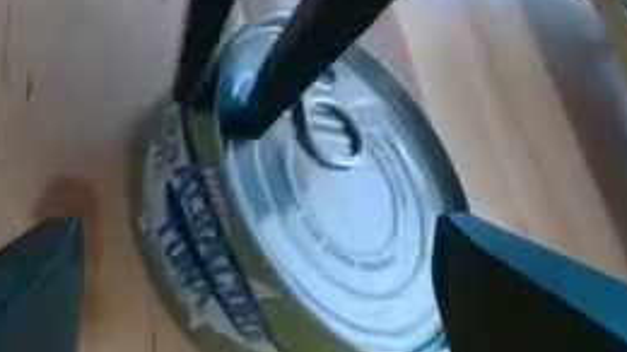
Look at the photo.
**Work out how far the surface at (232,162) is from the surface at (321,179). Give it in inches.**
~0.9 in

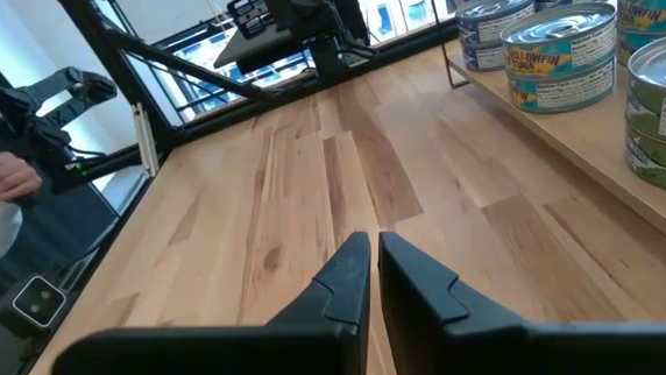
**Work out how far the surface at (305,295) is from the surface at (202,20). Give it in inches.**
~124.1 in

